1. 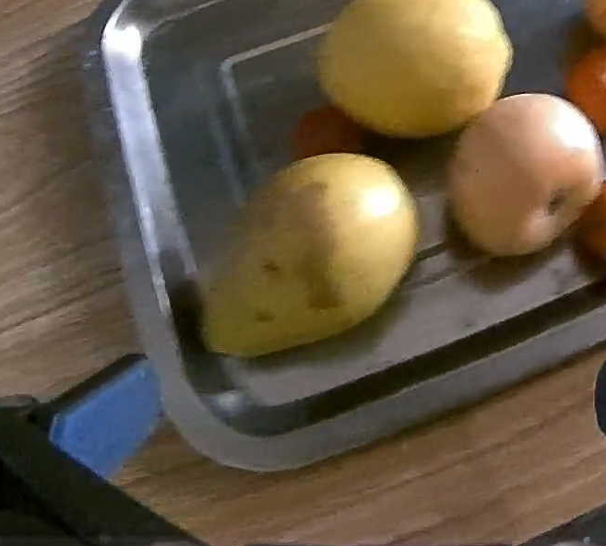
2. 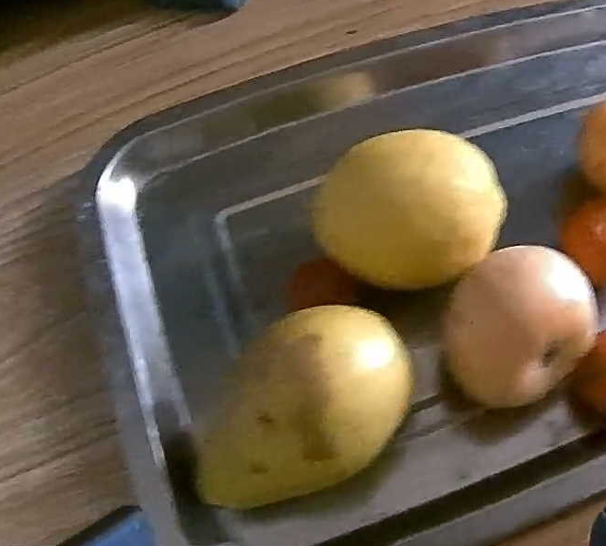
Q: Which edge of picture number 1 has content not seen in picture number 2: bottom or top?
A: bottom
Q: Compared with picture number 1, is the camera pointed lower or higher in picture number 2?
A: higher
